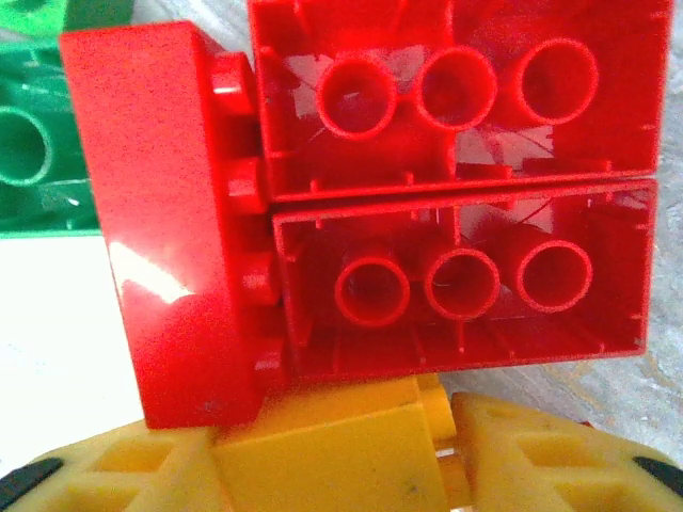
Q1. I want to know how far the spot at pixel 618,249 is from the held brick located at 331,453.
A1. 64 millimetres

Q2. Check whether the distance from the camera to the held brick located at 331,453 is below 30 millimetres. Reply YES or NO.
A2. NO

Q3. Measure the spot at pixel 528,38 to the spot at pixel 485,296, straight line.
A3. 52 millimetres

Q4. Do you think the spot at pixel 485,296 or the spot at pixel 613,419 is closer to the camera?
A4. the spot at pixel 485,296

